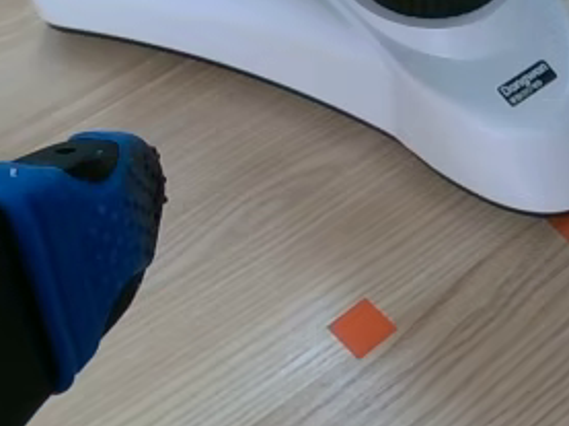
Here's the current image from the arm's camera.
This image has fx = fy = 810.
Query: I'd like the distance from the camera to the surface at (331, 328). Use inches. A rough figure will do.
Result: ~13 in.
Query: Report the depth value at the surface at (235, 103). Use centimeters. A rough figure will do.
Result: ~40 cm.
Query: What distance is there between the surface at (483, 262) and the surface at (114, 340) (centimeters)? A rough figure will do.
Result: ~15 cm.
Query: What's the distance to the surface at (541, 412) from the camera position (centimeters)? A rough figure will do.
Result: ~29 cm.
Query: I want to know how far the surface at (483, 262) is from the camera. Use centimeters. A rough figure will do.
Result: ~33 cm.
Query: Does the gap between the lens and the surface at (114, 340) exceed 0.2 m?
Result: Yes.
